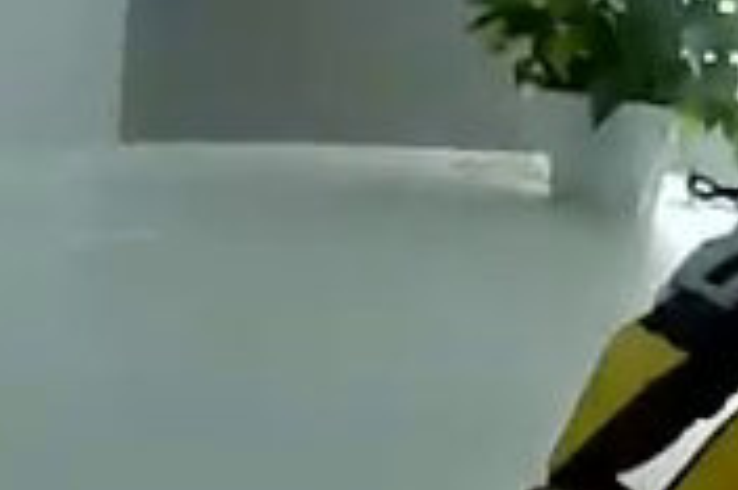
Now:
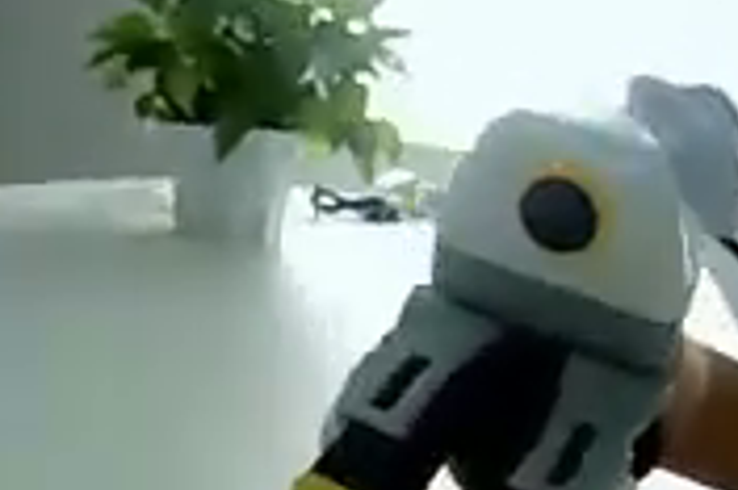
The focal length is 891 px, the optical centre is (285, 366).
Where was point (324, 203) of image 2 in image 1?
[700, 189]
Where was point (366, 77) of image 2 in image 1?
out of view
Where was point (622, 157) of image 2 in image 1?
out of view
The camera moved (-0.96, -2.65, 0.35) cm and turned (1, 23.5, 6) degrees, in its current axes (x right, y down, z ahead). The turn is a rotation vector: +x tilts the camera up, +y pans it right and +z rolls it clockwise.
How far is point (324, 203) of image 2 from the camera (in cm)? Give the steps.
Match in image 1: (700, 189)
Lens distortion: too large to triangulate
Estimated depth ≈ 141.4 cm
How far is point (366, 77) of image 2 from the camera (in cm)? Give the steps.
Match in image 1: out of view, so can't triangulate
Estimated depth ≈ 97.5 cm
